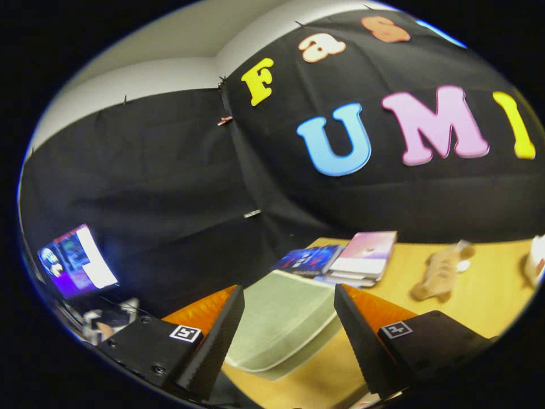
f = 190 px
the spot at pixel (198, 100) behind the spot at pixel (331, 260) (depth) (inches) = 21.2
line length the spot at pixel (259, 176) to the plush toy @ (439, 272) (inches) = 44.1
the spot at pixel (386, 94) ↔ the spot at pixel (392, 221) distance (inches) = 23.5
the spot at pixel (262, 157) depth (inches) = 45.5
